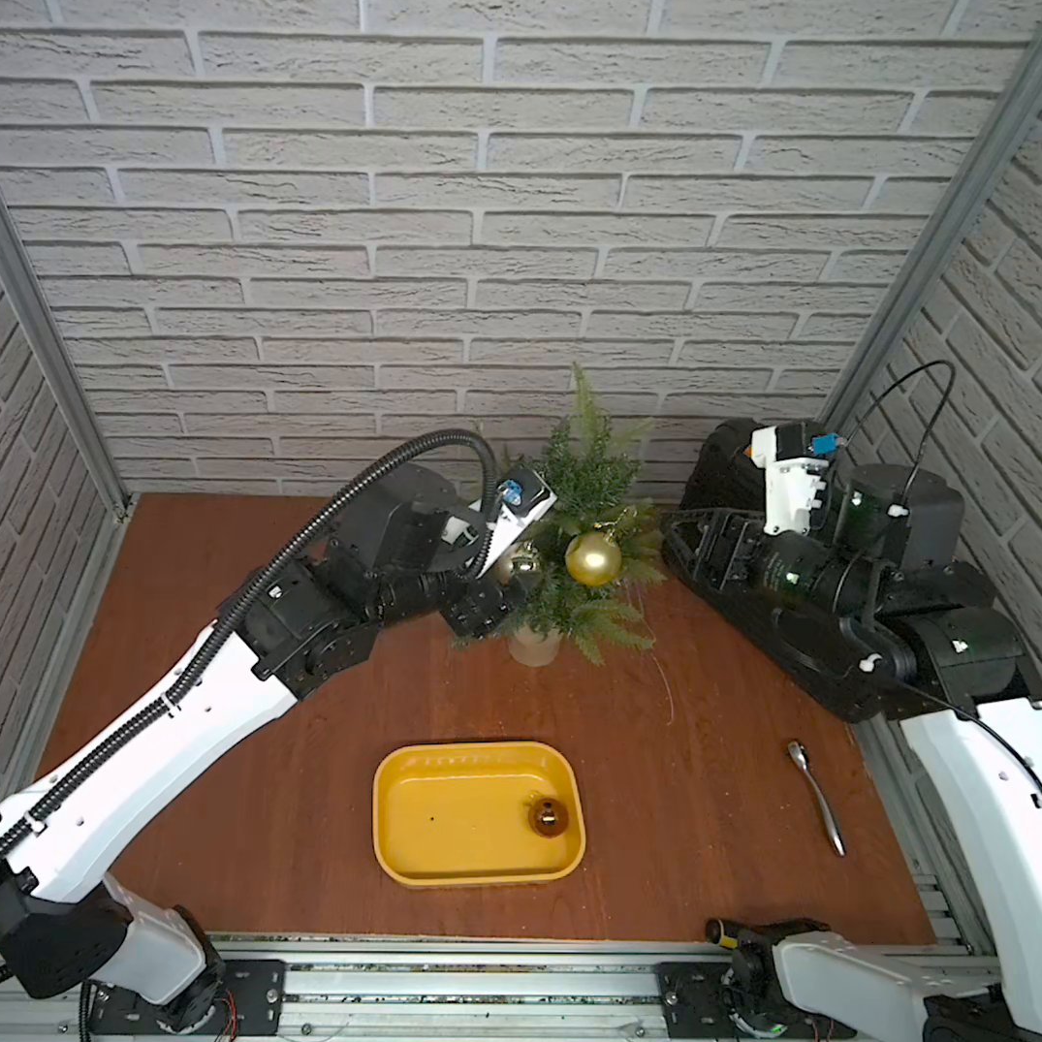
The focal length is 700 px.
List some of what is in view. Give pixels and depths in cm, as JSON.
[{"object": "metal spoon", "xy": [799, 751], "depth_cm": 92.1}, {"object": "white tree pot", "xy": [528, 650], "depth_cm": 100.3}]
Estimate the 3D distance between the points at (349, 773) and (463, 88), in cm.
82.7
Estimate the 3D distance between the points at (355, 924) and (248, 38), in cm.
97.9
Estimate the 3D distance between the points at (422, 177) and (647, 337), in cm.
40.3
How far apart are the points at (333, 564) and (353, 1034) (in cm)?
56.0
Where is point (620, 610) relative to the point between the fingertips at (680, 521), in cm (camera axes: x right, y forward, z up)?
-1.1, 16.1, -9.4
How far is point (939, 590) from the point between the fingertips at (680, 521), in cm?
22.8
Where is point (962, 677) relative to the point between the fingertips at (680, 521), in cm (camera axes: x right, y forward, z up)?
8.3, -24.1, -11.3
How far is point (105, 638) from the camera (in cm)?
104.8
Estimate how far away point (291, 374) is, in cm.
108.7
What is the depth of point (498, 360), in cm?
106.4
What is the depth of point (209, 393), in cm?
111.0
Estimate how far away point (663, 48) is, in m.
0.752
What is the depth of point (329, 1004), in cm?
76.6
